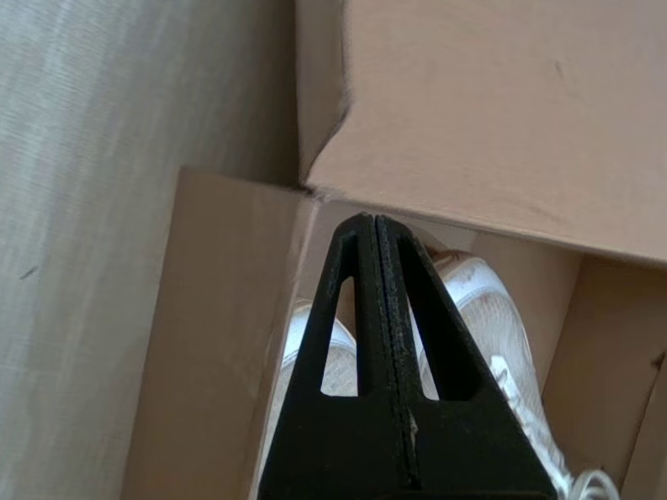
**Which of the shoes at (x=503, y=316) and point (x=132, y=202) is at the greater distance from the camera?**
the shoes at (x=503, y=316)

